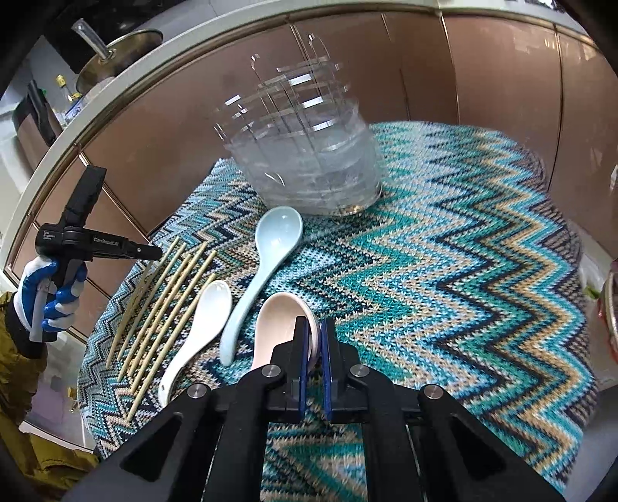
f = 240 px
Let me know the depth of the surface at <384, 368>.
Its depth is about 0.127 meters.

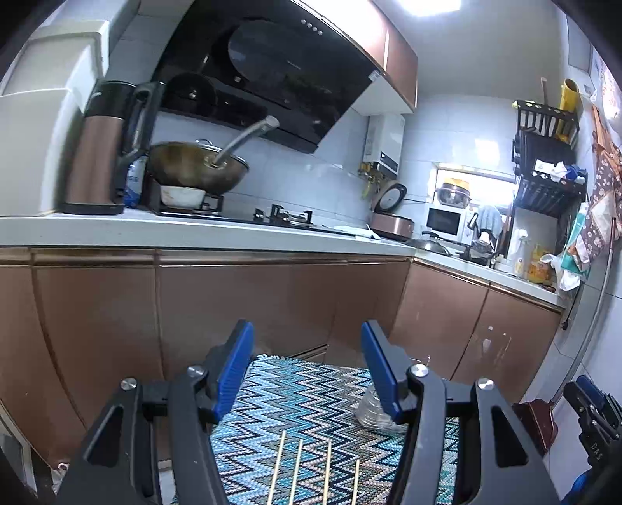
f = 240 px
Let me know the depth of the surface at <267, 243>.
Its depth is about 0.522 meters.

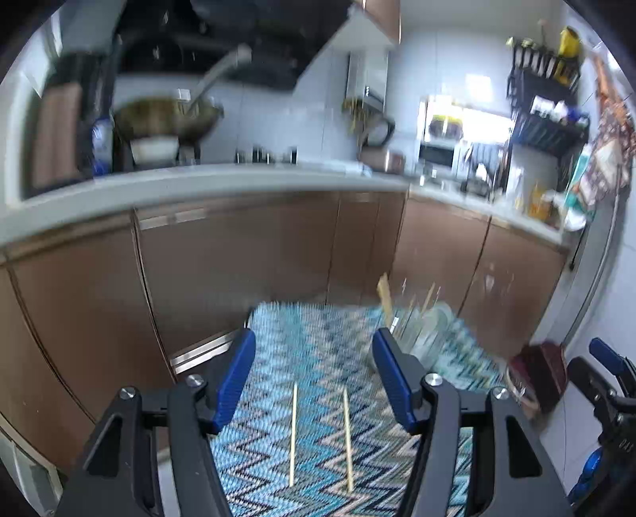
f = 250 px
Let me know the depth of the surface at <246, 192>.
Its depth is about 0.463 meters.

